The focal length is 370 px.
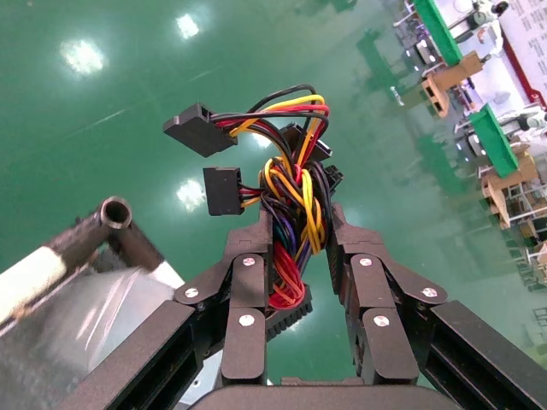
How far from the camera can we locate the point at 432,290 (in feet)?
0.32

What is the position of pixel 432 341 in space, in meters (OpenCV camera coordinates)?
(0.040, 0.034, 0.092)

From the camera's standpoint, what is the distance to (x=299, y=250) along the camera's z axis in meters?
0.14

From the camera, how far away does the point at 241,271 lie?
4.15 inches

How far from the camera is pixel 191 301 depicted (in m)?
0.10

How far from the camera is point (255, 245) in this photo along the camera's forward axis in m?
0.12

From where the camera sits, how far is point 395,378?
0.240 ft

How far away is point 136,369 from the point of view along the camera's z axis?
0.07 meters

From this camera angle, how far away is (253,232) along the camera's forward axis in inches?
5.06

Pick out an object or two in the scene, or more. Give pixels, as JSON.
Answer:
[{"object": "white rail", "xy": [14, 282]}, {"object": "power supply", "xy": [285, 275]}]
